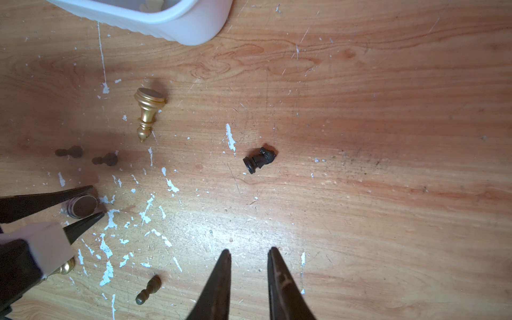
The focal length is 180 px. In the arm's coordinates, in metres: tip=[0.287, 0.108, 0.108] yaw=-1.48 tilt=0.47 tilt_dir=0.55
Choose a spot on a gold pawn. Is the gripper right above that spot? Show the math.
Gold pawn: pixel (150, 99)
Spot straight below the gripper: (272, 203)
Error right in the picture ≈ -0.124 m
Error up in the picture ≈ 0.101 m
Picture right, in the arm's axes = (cos(yaw), sin(yaw)) = (cos(-1.48), sin(-1.48)) = (0.091, -0.996)
Picture up, in the arm's axes = (-sin(yaw), cos(yaw)) = (0.996, 0.091)
Move = error right × picture right + error up × picture up = -0.124 × (0.091, -0.996) + 0.101 × (0.996, 0.091) = (0.089, 0.133) m
Target = tip + move = (0.287, 0.108) + (0.089, 0.133) = (0.376, 0.241) m
Length of the move = √(0.089² + 0.133²) = 0.160 m
Lined up (within 0.02 m)? 0.160 ≥ 0.02, so no
